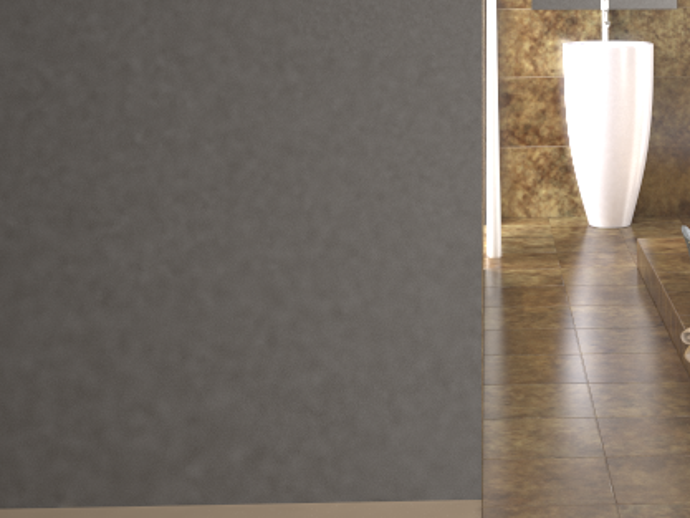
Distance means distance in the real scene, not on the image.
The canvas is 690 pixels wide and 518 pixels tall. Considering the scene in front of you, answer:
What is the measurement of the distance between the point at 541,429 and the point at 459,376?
642 mm

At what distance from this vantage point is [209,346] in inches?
156

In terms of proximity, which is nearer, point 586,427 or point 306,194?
point 306,194

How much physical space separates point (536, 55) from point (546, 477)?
12.4ft

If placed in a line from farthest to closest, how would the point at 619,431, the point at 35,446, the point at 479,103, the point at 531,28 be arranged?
1. the point at 531,28
2. the point at 619,431
3. the point at 35,446
4. the point at 479,103

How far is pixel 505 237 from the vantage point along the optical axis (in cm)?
719

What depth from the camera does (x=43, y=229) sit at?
12.9 feet

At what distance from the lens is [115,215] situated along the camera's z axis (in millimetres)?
3924

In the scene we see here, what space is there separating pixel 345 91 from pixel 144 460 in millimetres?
1031

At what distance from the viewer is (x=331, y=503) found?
4.01 m

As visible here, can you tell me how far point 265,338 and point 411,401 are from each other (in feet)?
1.32

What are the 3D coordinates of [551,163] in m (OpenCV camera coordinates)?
(1.06, -0.46, 7.62)

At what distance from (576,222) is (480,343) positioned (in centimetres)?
371

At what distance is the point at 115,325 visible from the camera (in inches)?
157

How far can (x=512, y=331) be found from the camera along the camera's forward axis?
5.52 metres

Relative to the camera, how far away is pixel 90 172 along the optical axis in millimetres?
3907

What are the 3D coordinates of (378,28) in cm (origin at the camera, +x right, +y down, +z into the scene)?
(7, -57, 377)

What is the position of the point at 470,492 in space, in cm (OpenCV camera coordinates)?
(33, 56, 398)

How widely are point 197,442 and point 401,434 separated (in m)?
0.51

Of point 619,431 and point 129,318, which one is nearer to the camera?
point 129,318

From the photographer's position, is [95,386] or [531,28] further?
[531,28]

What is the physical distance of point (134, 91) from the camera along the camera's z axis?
386cm

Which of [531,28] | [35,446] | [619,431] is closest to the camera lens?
[35,446]
